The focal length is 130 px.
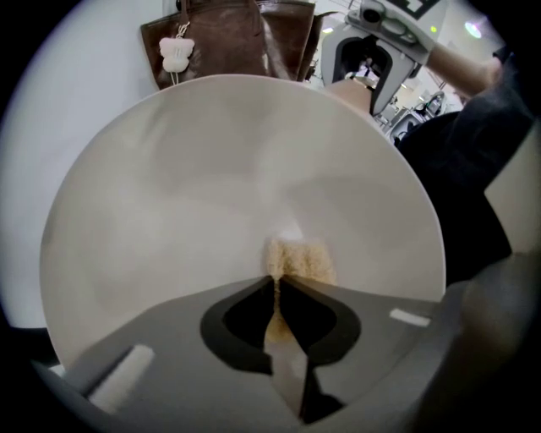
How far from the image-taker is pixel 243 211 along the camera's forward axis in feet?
0.450

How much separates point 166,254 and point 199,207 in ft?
0.209

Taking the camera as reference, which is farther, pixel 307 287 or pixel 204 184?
pixel 204 184

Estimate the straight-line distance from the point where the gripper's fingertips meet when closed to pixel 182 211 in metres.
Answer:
0.125

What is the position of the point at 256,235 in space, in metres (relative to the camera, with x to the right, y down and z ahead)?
(-0.016, 0.020, 0.130)

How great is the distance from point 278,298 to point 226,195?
0.117m

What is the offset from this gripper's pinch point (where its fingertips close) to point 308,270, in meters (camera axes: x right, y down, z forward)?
(0.027, -0.001, 0.005)

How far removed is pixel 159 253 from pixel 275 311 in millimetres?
134

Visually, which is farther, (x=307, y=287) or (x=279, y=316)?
(x=279, y=316)

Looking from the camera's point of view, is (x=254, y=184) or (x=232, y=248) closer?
(x=232, y=248)

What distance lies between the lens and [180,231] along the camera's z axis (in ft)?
0.395

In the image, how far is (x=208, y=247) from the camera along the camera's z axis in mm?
119

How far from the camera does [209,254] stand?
0.380 feet

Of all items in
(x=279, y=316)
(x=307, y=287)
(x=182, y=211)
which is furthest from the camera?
(x=182, y=211)

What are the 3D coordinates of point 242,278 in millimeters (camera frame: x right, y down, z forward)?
(-28, 60, 112)

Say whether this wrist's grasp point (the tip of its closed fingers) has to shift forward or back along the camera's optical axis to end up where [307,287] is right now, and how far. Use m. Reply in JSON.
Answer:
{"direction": "back", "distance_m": 0.033}

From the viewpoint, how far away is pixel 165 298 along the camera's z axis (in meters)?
0.090

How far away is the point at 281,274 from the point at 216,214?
9.0cm

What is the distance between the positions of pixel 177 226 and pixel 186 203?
0.028 meters

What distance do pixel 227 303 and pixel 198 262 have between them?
70 mm

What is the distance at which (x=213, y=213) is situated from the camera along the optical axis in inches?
5.20

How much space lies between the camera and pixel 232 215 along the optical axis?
134mm

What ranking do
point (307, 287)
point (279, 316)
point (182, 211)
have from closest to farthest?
point (307, 287)
point (279, 316)
point (182, 211)

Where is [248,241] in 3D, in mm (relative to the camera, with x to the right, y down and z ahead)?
(-24, 26, 127)

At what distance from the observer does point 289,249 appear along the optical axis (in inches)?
4.72

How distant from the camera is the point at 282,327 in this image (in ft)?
0.321

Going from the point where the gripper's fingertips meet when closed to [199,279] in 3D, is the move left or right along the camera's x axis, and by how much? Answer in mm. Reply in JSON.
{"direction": "left", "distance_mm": 77}
